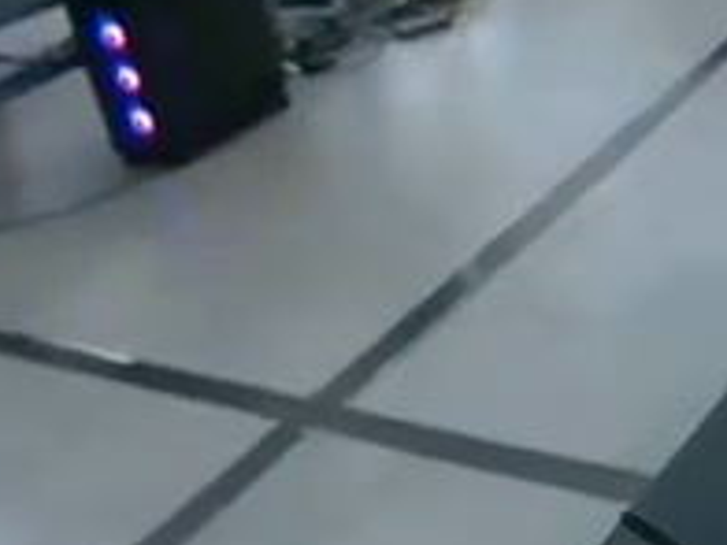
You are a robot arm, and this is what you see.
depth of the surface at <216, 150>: 3.61 meters
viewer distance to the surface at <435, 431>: 2.09 meters
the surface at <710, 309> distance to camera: 2.20 meters
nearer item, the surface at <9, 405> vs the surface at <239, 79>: The surface at <9, 405>
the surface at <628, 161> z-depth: 2.91 meters
